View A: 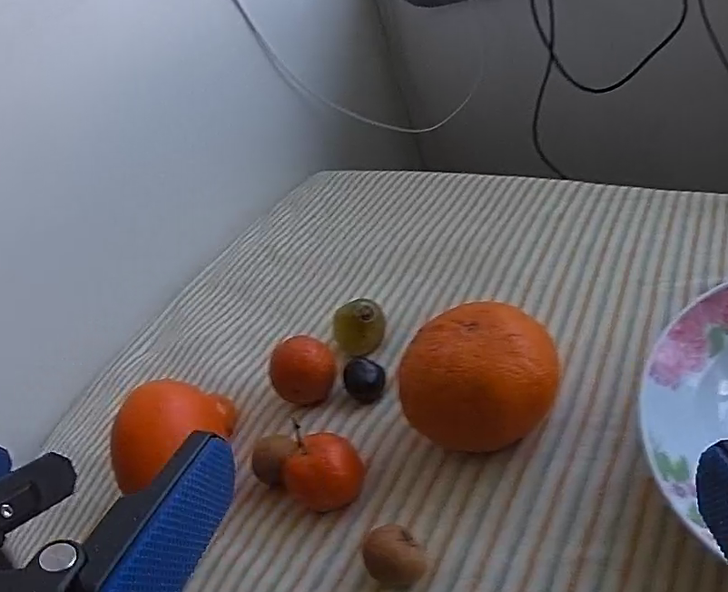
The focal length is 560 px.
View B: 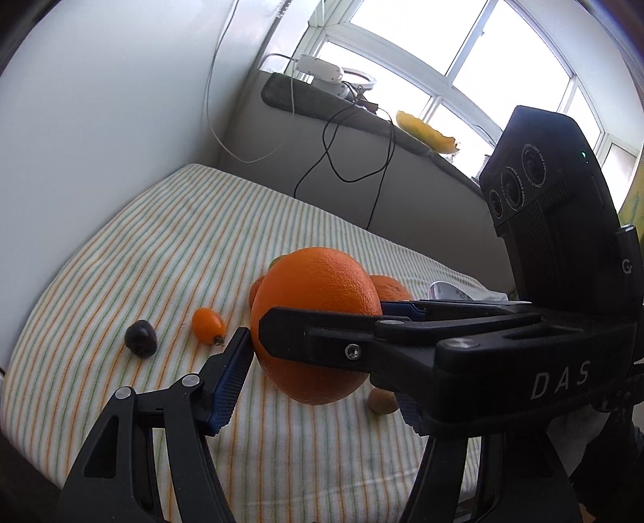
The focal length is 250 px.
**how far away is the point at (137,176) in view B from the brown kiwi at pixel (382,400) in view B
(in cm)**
36.2 cm

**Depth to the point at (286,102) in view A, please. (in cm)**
55.1 cm

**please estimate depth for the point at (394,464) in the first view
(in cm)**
26.4 cm

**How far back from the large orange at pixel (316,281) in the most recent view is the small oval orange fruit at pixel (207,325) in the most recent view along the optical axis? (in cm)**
6.6 cm

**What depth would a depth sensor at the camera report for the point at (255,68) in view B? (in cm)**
41.8 cm

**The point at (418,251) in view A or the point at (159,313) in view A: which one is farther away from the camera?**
The point at (159,313) in view A

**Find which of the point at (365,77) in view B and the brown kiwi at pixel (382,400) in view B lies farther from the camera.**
The point at (365,77) in view B

